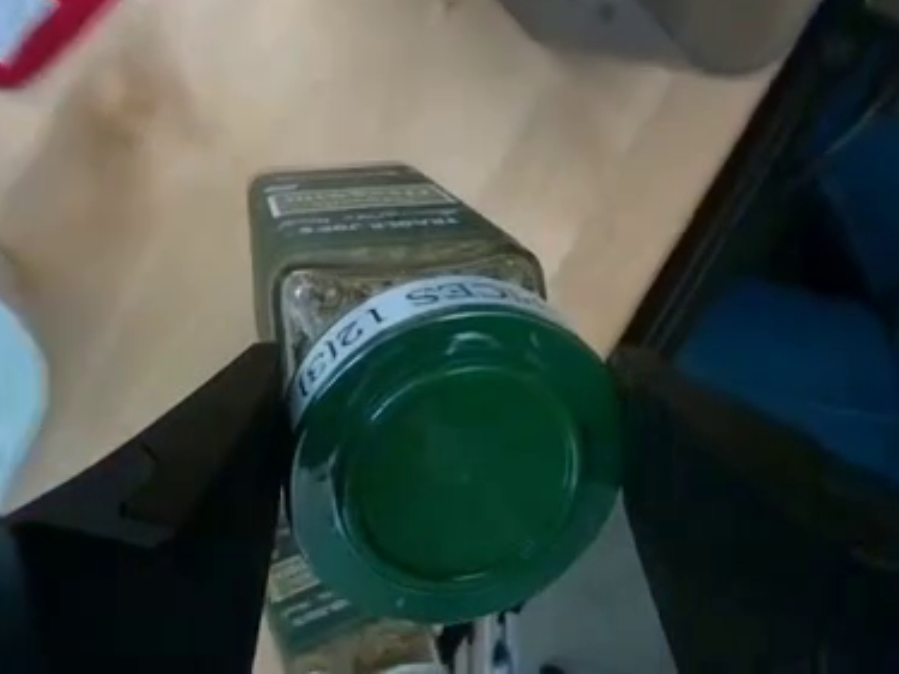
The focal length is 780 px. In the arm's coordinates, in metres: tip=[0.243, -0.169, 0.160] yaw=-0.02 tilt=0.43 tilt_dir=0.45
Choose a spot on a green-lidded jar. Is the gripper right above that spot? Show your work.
Green-lidded jar: at (447, 447)
Spot straight below the gripper: (426, 386)
Gap right in the picture: about -0.007 m, ignoring height (the point only appears right of the landing spot because of the viewpoint)
Gap up in the picture: about -0.001 m
Picture right, in the arm's axes = (cos(yaw), sin(yaw)) = (cos(-0.02), sin(-0.02)) = (1.000, -0.020)
Picture up, in the arm's axes = (-sin(yaw), cos(yaw)) = (0.020, 1.000)
Move = gap right * picture right + gap up * picture up = -0.007 * (1.000, -0.020) + (-0.001) * (0.020, 1.000) = (-0.007, -0.001) m
Goal = tip + move = (0.243, -0.169) + (-0.007, -0.001) = (0.236, -0.170) m
Length of the move = sqrt((-0.007)^2 + (-0.001)^2) = 0.007 m
Lined up (within 0.02 m)? 0.007 < 0.02, so yes
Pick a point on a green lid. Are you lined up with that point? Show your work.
Green lid: at (329, 495)
Spot straight below the gripper: (426, 386)
Gap right in the picture: about -0.020 m
Gap up in the picture: about -0.006 m
Picture right, in the arm's axes = (cos(yaw), sin(yaw)) = (cos(-0.02), sin(-0.02)) = (1.000, -0.020)
Picture up, in the arm's axes = (-sin(yaw), cos(yaw)) = (0.020, 1.000)
Move = gap right * picture right + gap up * picture up = -0.020 * (1.000, -0.020) + (-0.006) * (0.020, 1.000) = (-0.020, -0.006) m
Goal = tip + move = (0.243, -0.169) + (-0.020, -0.006) = (0.223, -0.175) m
Length of the move = sqrt((-0.020)^2 + (-0.006)^2) = 0.021 m
Lined up (within 0.02 m)? 0.021 >= 0.02, so no
